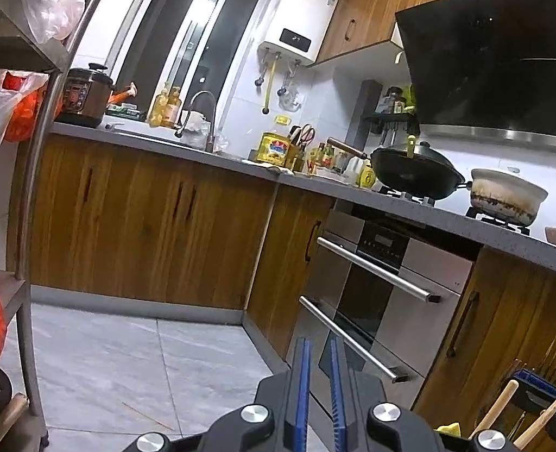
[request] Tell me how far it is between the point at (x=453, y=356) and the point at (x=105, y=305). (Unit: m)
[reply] 1.375 m
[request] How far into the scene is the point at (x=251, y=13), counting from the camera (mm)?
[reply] 1948 mm
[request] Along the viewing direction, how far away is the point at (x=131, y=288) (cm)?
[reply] 137.6 cm
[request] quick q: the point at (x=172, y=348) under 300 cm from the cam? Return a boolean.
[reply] true
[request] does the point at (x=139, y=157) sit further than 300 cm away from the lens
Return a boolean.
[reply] false
